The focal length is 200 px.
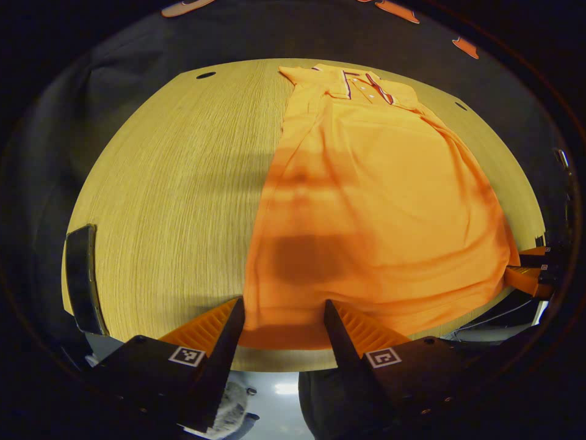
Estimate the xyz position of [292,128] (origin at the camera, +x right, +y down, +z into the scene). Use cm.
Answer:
(0.1, -13.4, 22.5)

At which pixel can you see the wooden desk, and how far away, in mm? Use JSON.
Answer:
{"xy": [181, 183], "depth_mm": 190}

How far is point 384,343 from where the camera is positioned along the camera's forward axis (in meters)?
0.08

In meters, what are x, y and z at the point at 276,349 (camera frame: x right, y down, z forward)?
(-0.012, 0.119, 0.126)

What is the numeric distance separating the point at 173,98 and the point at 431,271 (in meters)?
0.55

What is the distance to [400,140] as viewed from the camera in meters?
0.23

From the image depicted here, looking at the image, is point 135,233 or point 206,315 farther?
point 135,233

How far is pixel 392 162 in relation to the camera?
0.672 ft

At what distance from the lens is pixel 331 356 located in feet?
0.41

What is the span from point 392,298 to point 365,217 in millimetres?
87

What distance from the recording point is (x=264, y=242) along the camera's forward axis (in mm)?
163

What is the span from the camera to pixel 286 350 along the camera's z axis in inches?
5.02

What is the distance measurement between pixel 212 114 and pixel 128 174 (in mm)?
164

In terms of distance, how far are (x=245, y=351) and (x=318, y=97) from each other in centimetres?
39.2

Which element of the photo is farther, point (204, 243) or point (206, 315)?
point (204, 243)

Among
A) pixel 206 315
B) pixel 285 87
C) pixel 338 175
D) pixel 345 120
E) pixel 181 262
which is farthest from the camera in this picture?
pixel 285 87

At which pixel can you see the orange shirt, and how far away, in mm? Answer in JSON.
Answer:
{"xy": [376, 201], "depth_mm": 180}

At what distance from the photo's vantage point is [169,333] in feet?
0.26

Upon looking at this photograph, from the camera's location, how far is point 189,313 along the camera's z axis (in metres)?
0.14
